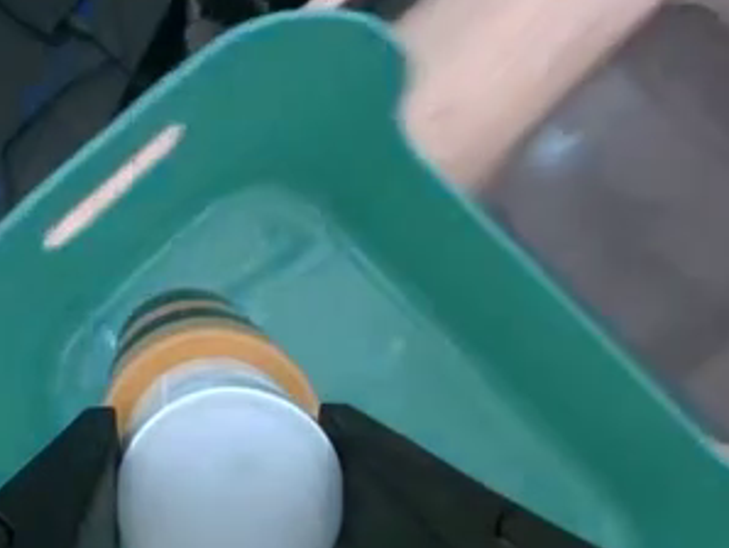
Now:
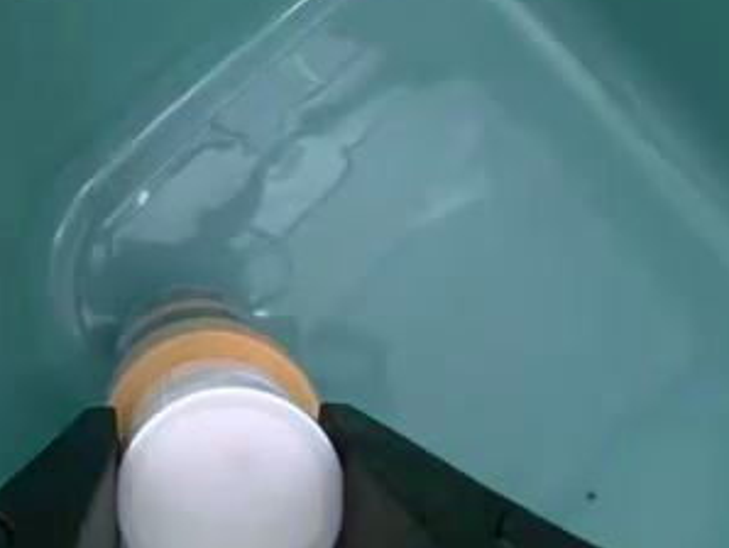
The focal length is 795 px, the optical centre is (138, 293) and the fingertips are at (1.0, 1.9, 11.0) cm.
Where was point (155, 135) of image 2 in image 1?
[118, 302]
